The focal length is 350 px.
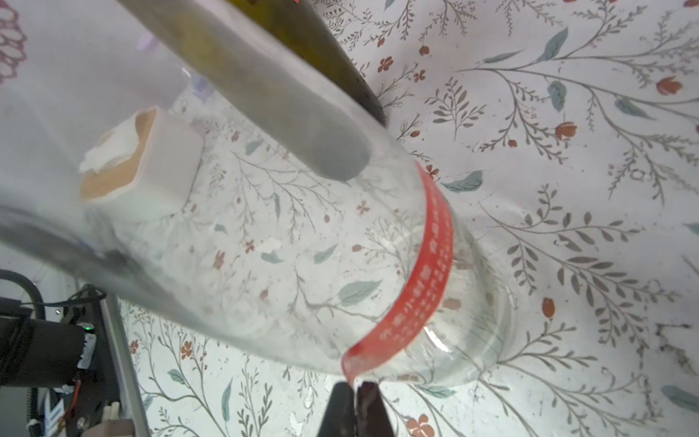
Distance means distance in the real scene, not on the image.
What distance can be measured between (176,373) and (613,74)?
0.410 meters

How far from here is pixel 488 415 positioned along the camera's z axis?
0.184m

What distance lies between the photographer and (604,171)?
0.194 meters

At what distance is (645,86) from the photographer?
0.197 meters

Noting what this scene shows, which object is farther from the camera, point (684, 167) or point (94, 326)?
point (94, 326)

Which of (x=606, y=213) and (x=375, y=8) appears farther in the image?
(x=375, y=8)

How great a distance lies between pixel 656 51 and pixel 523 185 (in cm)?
10.5

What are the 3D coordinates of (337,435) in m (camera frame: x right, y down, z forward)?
(-0.003, 0.042, 0.075)

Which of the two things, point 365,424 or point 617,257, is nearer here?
point 365,424

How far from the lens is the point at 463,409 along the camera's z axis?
191 mm

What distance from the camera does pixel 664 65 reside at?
19.5cm

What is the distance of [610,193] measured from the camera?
7.39 inches

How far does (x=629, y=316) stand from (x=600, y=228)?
0.143ft

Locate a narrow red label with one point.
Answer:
[427,272]

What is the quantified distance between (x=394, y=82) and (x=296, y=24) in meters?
0.129

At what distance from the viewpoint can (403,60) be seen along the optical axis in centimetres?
31.7

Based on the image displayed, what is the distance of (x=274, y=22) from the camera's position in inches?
7.84

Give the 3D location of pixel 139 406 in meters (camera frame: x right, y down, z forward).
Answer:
(-0.205, 0.170, 0.349)
